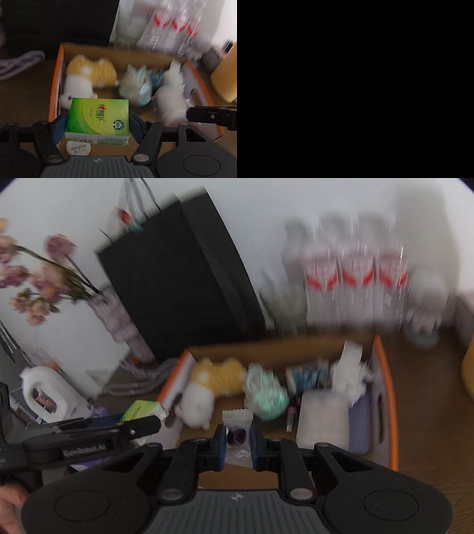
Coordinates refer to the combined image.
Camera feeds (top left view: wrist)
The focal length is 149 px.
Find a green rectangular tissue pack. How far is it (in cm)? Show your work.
Pixel: (98, 118)
Opposite edges: (96, 144), (98, 98)
Size in pixels = sqrt((98 - 96)^2 + (144 - 98)^2) = 46 px
Real size: about 4.6 cm
Distance = focal length * real size / size in pixels = 149 * 4.6 / 46 = 14.9 cm
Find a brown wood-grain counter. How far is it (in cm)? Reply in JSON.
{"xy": [5, 96], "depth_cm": 26.3}
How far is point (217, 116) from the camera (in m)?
0.153
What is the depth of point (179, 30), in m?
0.372
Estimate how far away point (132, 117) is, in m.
0.129
